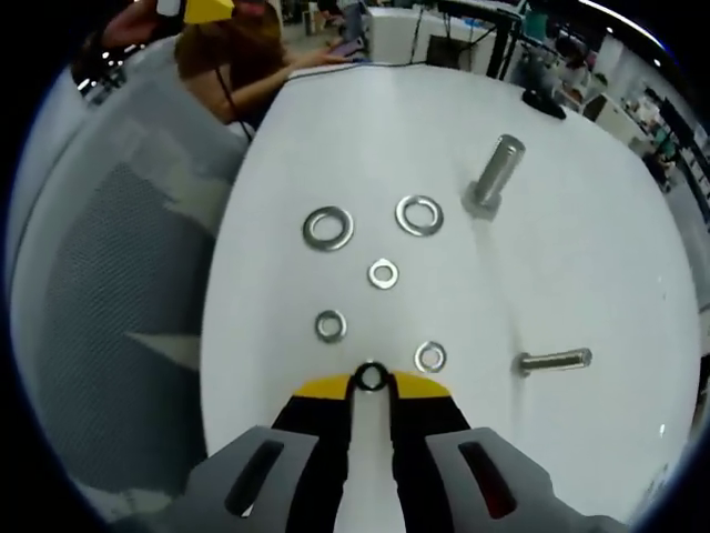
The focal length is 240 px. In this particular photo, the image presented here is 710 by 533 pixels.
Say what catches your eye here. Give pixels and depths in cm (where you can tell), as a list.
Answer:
- small silver washer [373,376]: 12.4 cm
- thin upright steel bolt [551,359]: 8.9 cm
- white tabletop [576,255]
- fat upright steel bolt [494,178]: 13.4 cm

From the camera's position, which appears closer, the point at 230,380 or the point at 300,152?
the point at 230,380

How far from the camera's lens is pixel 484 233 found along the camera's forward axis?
0.159 meters

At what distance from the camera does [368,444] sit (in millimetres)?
110

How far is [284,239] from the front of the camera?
6.40 inches

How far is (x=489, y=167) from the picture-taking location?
0.131m

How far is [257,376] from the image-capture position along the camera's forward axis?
0.126 meters

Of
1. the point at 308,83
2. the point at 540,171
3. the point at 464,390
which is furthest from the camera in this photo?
the point at 308,83

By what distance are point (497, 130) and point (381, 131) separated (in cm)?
15.1

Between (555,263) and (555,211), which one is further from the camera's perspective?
(555,211)

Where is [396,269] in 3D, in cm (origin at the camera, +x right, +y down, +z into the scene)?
(2.2, -0.2, 15.0)

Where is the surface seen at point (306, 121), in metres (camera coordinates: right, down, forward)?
(-0.064, -0.171, 0.224)

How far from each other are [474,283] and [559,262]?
9.4 cm

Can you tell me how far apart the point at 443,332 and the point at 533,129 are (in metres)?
0.329

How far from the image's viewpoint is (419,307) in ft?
0.461

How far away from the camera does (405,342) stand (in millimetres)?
133

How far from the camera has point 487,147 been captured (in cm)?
20.1

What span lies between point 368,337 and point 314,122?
0.752ft
